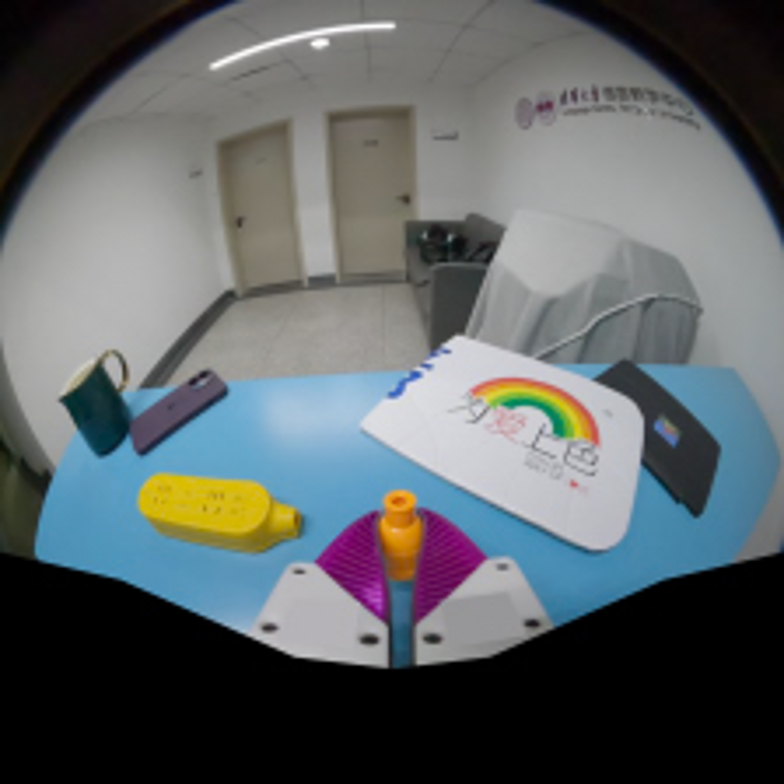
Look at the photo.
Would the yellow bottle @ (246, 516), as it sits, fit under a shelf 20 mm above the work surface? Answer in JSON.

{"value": false}

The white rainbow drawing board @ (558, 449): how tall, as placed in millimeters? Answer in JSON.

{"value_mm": 18}

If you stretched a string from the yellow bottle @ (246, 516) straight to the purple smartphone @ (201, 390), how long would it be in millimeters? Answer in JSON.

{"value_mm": 244}

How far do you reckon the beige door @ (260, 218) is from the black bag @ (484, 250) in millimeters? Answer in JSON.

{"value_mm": 2618}

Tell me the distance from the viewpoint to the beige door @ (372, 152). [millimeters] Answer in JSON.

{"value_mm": 2536}

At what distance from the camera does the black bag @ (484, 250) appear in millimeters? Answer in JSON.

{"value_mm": 1888}

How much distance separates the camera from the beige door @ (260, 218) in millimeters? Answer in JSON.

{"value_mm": 2916}

